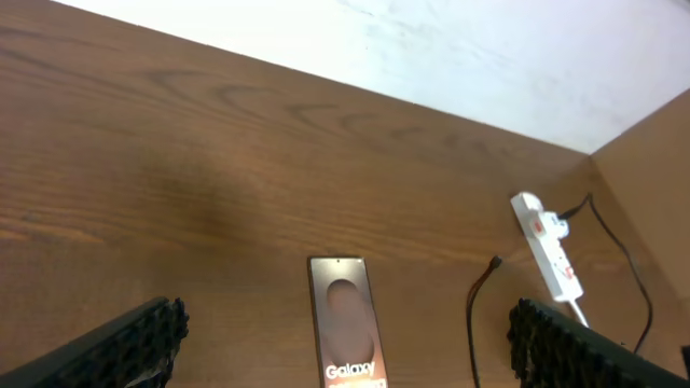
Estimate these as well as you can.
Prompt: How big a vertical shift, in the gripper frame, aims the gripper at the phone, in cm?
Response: 24.1 centimetres down.

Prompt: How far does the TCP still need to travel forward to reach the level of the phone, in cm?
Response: Approx. 22.3 centimetres.

